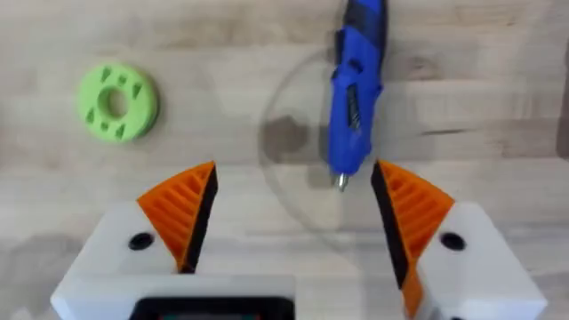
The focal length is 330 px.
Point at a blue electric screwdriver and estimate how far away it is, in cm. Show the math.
Position in the image: (362, 34)
Edges: (333, 93), (378, 96)
Size in pixels = √((378 − 333)² + (96 − 93)²) = 45 px
Real size ≈ 4.8 cm
Distance = focal length × real size / size in pixels = 330 × 4.8 / 45 = 35.2 cm
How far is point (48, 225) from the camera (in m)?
0.43
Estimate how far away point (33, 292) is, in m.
0.45
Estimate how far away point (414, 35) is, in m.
0.36
